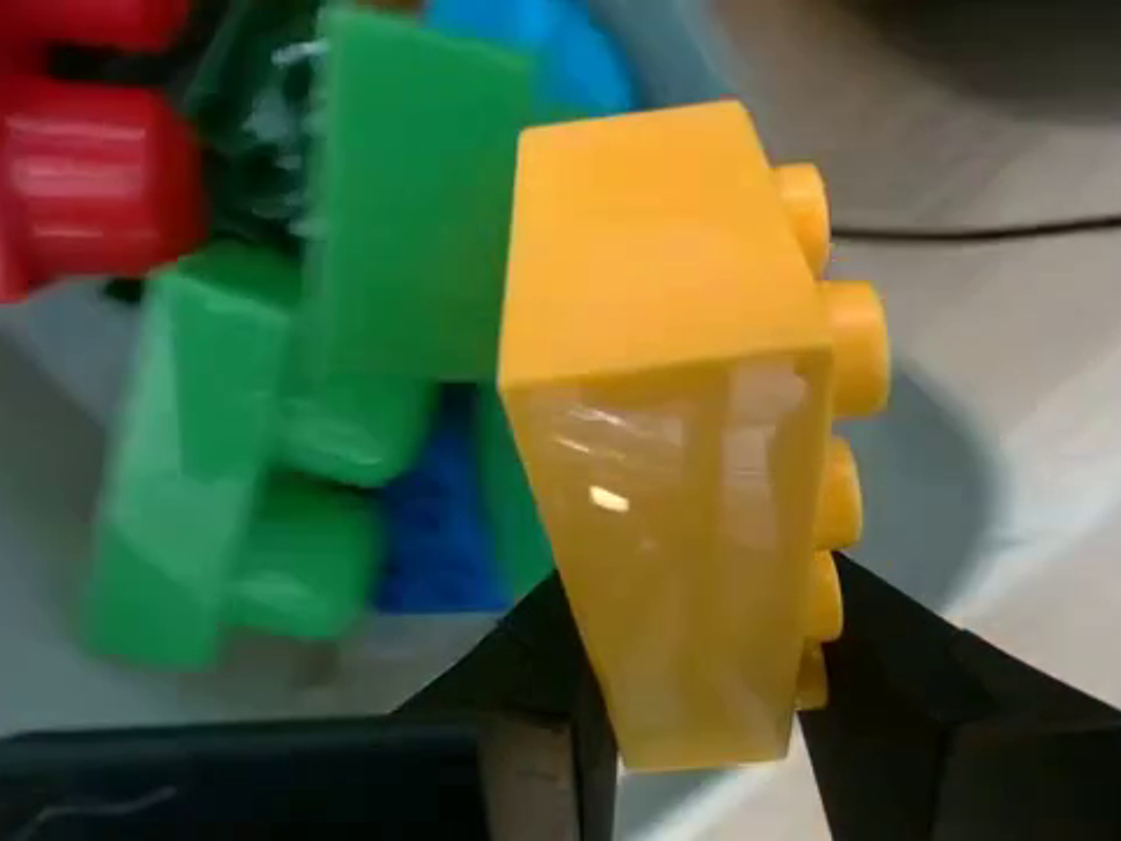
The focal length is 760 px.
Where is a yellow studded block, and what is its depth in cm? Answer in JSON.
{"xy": [662, 445], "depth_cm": 5.8}
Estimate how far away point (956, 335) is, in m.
0.200
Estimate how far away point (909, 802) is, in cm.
6.4
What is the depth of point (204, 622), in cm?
11.6
